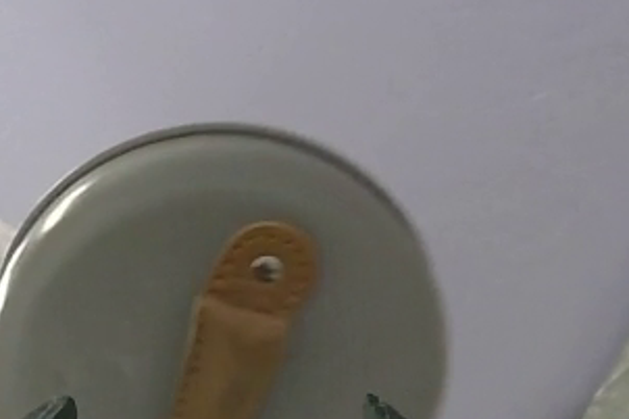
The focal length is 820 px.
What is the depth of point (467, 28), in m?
0.703
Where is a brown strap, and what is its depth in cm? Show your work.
Pixel: (263, 278)
Edge pixels: (184, 370), (263, 400)
Size in pixels = sqrt((263 - 184)^2 + (400 - 370)^2) = 85 px
True size: about 1.8 cm
Distance = focal length * true size / size in pixels = 820 * 1.8 / 85 = 17.4 cm
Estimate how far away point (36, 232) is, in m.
0.176
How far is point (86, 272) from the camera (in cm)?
17.2
